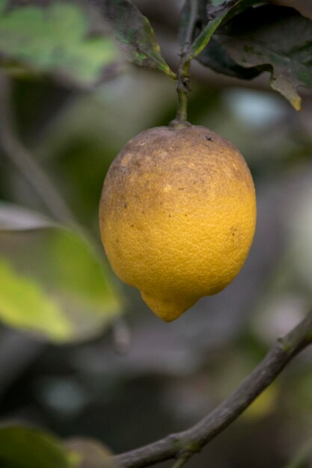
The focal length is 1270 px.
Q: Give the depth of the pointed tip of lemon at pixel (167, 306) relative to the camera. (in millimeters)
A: 569 millimeters.
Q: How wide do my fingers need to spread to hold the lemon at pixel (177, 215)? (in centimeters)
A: 6.7 centimeters.
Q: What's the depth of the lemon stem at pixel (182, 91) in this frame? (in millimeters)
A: 553 millimeters.
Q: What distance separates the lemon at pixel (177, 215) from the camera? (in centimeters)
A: 53.5 centimeters.
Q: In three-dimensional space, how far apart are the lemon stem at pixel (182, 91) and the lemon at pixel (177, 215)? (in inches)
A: 2.2 inches.
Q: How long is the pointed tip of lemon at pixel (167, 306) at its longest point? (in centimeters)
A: 2.2 centimeters.
